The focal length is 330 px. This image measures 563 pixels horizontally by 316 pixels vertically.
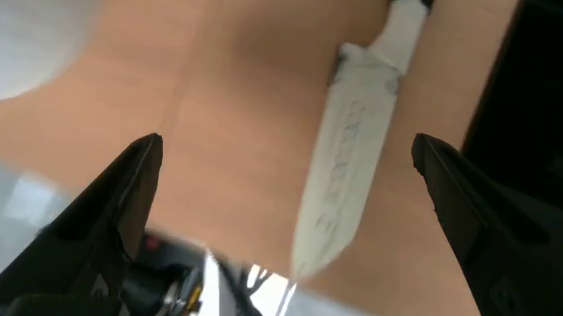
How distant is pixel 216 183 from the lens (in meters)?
0.228

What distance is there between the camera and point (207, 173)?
0.746 ft

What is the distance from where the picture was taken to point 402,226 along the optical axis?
0.760 ft

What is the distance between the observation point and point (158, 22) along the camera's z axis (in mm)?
228

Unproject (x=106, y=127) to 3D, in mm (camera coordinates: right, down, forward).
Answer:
(-123, -21, 226)

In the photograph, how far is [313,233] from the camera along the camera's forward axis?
0.218 m

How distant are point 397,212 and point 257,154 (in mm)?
104

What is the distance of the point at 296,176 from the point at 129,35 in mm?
154

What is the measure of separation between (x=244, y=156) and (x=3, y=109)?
0.176 metres

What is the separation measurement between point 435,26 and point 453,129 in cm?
7.3

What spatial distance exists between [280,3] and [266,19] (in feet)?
0.050

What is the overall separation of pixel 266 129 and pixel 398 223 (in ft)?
0.363

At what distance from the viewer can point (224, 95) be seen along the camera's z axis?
22.8 centimetres

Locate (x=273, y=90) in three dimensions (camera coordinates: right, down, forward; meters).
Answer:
(-0.006, -0.047, 0.229)

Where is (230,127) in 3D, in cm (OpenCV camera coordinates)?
(-3.5, -2.1, 22.8)

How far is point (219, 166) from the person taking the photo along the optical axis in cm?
22.8

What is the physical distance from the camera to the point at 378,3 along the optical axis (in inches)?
9.11

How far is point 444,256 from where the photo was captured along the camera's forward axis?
0.232 metres
